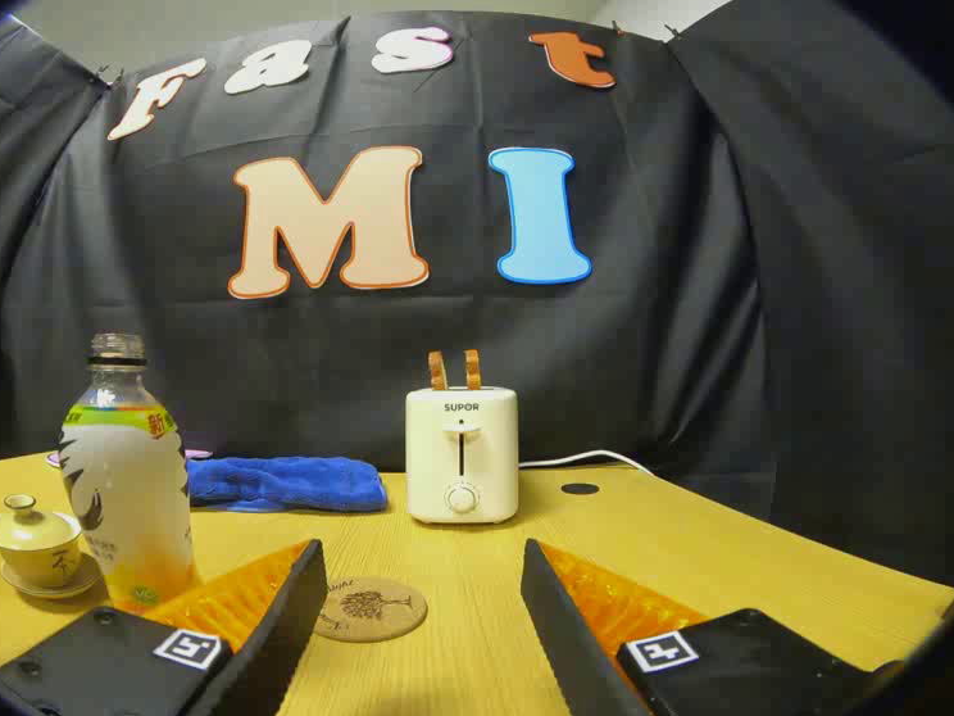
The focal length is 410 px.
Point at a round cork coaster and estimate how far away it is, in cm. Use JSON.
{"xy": [372, 611], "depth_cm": 25.9}
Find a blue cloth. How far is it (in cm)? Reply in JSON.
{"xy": [304, 483], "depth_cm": 53.6}
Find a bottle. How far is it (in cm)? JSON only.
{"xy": [121, 453], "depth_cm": 13.8}
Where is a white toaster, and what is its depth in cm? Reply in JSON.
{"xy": [458, 418], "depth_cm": 45.8}
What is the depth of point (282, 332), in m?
0.811
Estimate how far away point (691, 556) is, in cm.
30.7
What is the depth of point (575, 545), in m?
0.378
